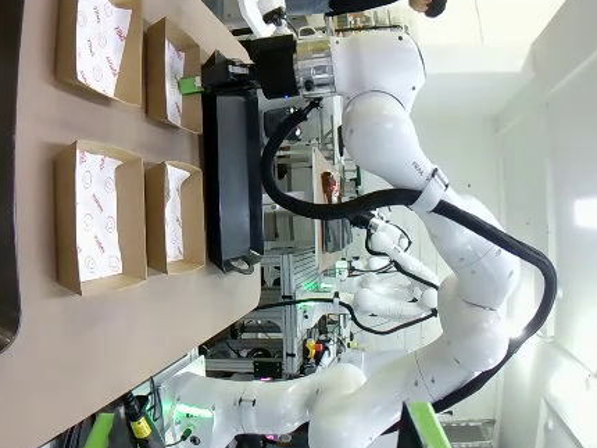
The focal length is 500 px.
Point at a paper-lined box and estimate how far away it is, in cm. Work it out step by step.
Location: (100, 178)
Edge pixels: (97, 144), (103, 292)
Size in the image = sqrt((103 - 97)^2 + (292 - 144)^2) = 148 px
Real size ≈ 15.6 cm
Distance from the camera = focal length * real size / size in the image = 500 * 15.6 / 148 = 52.7 cm
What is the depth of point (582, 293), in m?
2.98
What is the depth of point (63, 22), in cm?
43.1
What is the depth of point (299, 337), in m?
2.56
